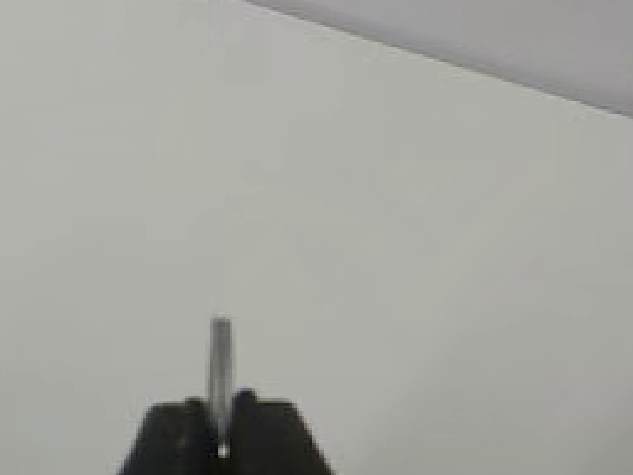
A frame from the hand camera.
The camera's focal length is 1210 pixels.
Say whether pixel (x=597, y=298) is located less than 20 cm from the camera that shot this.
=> No.
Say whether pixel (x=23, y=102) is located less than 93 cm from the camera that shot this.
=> Yes.
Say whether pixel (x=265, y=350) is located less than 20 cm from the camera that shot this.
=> No.
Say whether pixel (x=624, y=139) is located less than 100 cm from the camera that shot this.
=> Yes.
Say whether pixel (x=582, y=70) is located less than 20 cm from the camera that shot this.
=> No.
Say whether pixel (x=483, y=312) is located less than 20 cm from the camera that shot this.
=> No.
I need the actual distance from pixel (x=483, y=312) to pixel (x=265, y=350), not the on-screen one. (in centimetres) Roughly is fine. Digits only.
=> 7
